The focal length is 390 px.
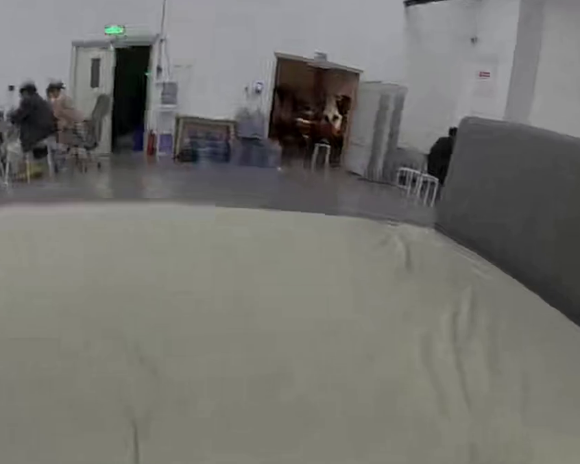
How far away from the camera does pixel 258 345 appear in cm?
57.3

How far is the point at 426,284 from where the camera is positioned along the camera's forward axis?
96.4 centimetres

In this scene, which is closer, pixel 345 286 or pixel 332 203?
pixel 345 286

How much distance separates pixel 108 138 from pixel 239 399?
23.021 feet

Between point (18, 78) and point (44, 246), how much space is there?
6.753 m

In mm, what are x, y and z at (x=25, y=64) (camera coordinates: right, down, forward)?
(-4350, -3207, 5467)

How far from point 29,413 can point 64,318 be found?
229 mm

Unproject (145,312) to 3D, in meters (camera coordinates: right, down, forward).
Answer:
(-0.242, 0.129, 0.614)

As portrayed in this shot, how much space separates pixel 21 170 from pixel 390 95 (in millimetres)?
5707

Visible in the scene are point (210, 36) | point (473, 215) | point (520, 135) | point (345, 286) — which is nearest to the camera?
point (345, 286)

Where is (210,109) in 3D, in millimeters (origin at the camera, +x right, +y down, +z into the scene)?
(-1356, -2223, 6739)

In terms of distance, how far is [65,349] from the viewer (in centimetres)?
47.9

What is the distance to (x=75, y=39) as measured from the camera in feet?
18.555

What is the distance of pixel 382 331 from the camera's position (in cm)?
67.8

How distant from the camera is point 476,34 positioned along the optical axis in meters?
7.514

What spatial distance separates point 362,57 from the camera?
7.235 metres

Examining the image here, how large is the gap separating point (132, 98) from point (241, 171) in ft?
8.373

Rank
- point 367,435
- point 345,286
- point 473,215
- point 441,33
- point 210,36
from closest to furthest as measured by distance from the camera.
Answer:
point 367,435, point 345,286, point 473,215, point 210,36, point 441,33

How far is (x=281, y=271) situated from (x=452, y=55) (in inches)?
341.24

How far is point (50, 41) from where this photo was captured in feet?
18.087

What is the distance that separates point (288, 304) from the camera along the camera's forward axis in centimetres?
72.1

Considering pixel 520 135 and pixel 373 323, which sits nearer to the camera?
pixel 373 323

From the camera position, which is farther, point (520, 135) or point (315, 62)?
point (315, 62)
